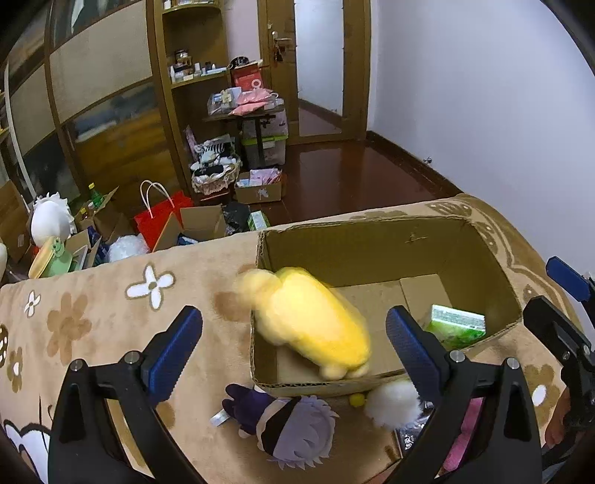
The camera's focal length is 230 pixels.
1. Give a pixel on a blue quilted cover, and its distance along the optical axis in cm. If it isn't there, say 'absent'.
absent
2. Tell me the distance from the viewpoint to the matt corrugated cardboard box located at (372, 242). Round it. If it isn't there, say 'absent'.
The image puts the matt corrugated cardboard box located at (372, 242) at a depth of 24 cm.
